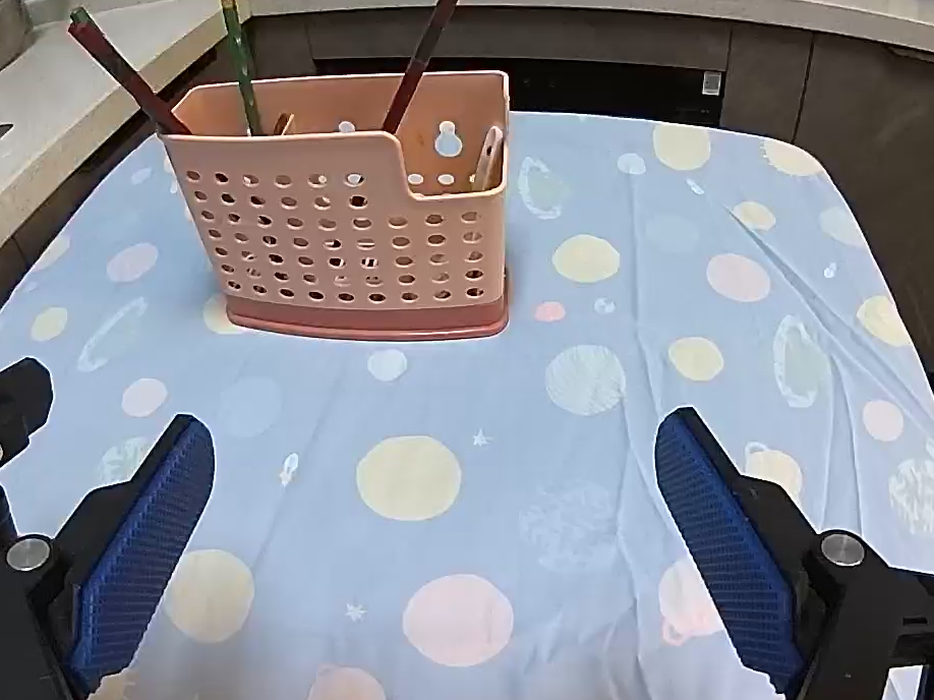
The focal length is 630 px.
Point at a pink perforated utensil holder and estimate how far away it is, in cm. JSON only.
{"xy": [347, 207], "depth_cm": 31.8}
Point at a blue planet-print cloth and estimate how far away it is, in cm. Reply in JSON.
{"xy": [432, 476], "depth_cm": 30.6}
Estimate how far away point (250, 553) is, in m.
0.276
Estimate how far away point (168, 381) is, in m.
0.363
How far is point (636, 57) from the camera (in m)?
0.776
